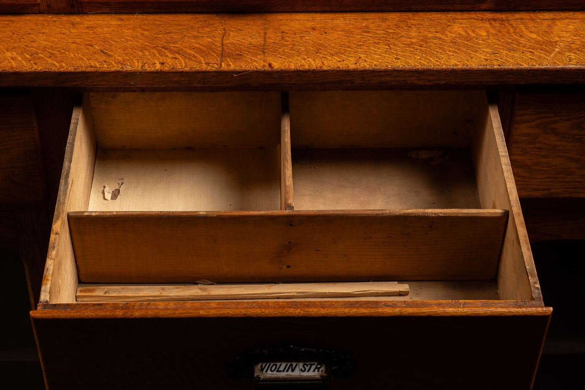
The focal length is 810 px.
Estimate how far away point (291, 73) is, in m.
0.74
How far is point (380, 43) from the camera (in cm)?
77.3
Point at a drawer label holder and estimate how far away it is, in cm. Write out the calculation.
Position in the image: (291, 368)
Endpoints: (225, 368), (354, 366)
Size in the image = √((354 - 225)² + (368 - 366)²) = 129 px
Physical size ≈ 10.0 cm
Depth = focal length · physical size / size in the image = 810 · 10.0 / 129 = 62.8 cm
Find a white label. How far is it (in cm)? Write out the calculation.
Position in the image: (290, 370)
Endpoints: (254, 370), (325, 370)
Size in the image = 325 - 254 = 71 px
Physical size ≈ 5.6 cm
Depth = focal length · physical size / size in the image = 810 · 5.6 / 71 = 63.9 cm
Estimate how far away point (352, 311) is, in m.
0.61
